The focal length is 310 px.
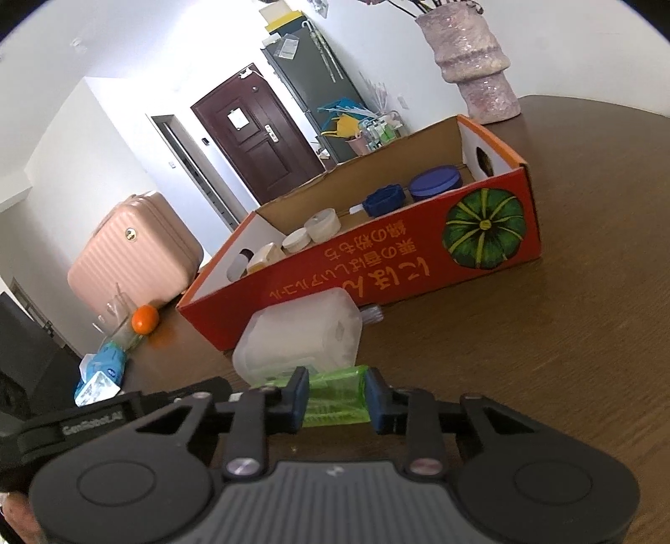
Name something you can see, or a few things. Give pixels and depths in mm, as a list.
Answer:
- dark brown wooden table (565, 335): 139 mm
- translucent green plastic spray bottle (335, 400): 135 mm
- pink ribbed vase (473, 63): 376 mm
- frosted white rectangular plastic container (300, 339): 199 mm

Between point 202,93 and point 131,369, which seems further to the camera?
point 202,93

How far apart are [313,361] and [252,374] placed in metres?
0.05

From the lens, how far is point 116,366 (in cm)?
46.5

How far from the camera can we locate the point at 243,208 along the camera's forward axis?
13.491 feet

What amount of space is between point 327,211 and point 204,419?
0.36 m

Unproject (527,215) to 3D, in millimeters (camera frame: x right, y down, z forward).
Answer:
(122, -55, 168)

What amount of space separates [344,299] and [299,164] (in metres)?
4.79

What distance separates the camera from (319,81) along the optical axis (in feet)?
7.97

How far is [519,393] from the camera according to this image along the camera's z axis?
0.13 meters

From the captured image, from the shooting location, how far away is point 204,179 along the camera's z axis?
354.3 cm

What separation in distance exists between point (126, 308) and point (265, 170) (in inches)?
175.86

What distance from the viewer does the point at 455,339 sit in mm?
183

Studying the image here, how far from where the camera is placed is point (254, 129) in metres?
4.10

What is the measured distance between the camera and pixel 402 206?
36.2 centimetres

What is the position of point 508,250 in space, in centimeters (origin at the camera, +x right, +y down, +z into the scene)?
(11.6, -3.5, 18.7)

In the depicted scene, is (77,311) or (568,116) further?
(77,311)

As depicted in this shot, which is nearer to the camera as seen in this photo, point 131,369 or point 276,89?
point 131,369
